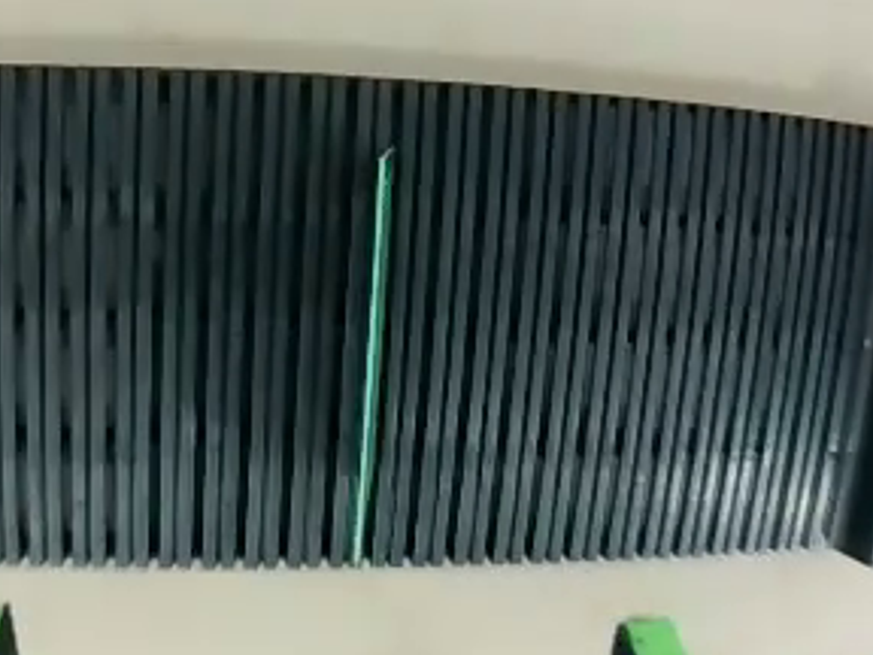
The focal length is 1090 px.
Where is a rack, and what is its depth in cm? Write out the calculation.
Position in the image: (86, 322)
Edge pixels: (328, 76), (336, 564)
Span in the image = √((336 − 328)² + (564 − 76)²) = 488 px
True span ≈ 17.5 cm
Distance = focal length × true span / span in the image = 1090 × 17.5 / 488 = 39.1 cm
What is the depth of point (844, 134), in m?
0.384
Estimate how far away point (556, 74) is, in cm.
38.8
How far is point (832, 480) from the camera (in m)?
0.416
